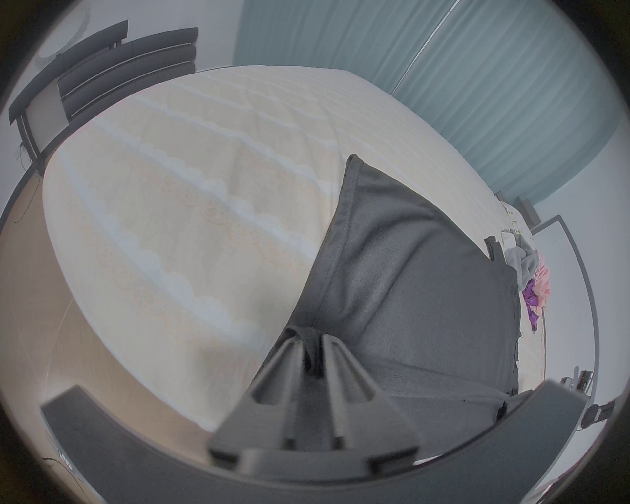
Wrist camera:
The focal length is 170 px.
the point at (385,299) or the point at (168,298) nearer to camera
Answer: The point at (168,298)
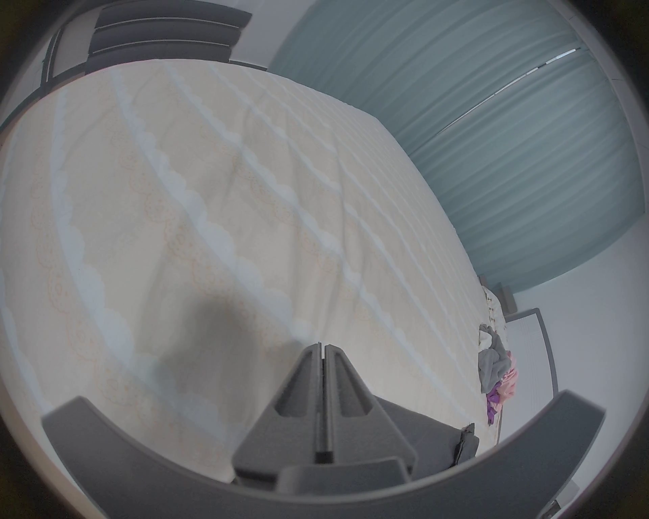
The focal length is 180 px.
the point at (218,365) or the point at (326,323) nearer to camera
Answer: The point at (218,365)
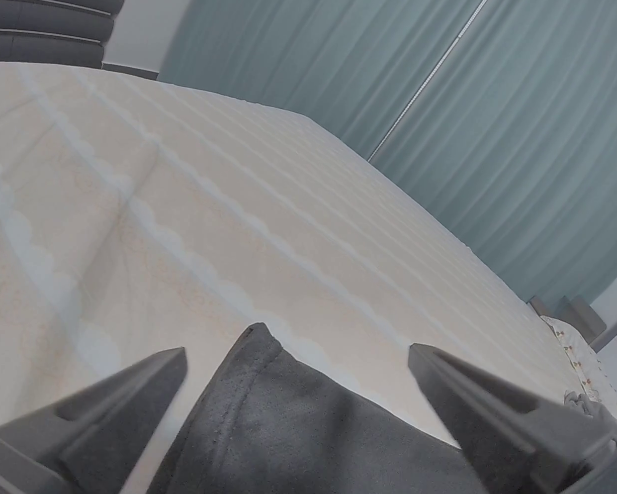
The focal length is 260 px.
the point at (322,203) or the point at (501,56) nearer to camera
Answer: The point at (322,203)
